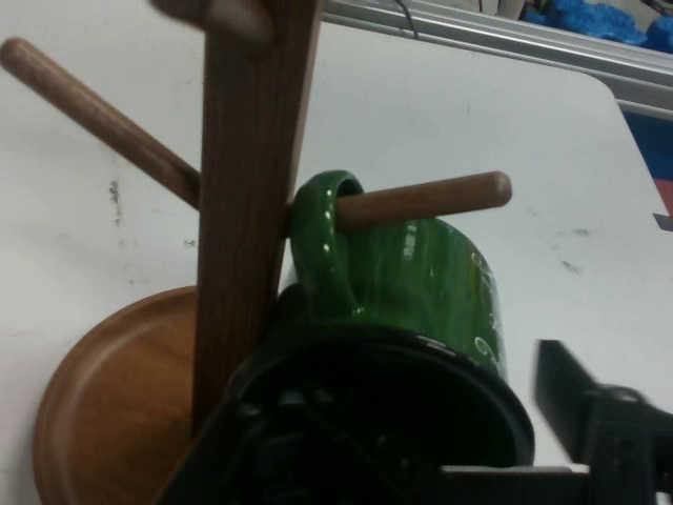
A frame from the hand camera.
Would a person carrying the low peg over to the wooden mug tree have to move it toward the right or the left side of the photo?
Left

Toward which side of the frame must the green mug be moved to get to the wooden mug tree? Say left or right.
Left

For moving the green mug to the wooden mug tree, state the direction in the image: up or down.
Up

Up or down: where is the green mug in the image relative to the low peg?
Down

